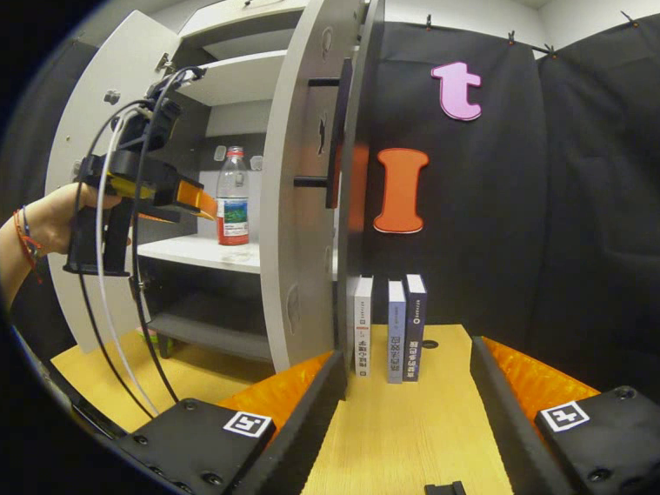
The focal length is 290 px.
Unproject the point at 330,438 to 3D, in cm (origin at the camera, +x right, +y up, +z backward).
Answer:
(-3.1, -40.7, -41.1)

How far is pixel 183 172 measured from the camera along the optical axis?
0.740 m

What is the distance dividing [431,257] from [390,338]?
456 mm

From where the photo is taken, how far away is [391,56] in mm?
808

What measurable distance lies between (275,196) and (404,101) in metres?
0.892

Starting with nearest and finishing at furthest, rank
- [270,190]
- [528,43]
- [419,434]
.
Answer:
[270,190] → [419,434] → [528,43]

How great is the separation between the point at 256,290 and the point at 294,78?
29.28 inches

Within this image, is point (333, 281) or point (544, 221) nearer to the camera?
point (333, 281)

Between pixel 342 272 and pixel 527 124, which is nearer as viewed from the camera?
pixel 342 272

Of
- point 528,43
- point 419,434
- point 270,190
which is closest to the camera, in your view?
point 270,190

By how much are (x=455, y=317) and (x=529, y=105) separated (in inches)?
39.91

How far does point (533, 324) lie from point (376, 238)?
764mm

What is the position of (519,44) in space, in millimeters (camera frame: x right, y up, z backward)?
(751, 1026, -685)

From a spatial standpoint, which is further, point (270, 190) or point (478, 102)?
point (478, 102)

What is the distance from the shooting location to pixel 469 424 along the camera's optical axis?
403 mm

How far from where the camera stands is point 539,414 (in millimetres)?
54

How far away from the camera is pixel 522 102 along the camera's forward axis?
749 mm

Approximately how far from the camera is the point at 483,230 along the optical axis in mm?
877

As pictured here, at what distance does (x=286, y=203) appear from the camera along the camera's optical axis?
212 millimetres

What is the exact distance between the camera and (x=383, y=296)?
98.3 cm

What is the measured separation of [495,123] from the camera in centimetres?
79.3

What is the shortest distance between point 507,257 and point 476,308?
256 mm

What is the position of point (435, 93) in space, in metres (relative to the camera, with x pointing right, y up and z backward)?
(0.349, 0.639, -0.814)
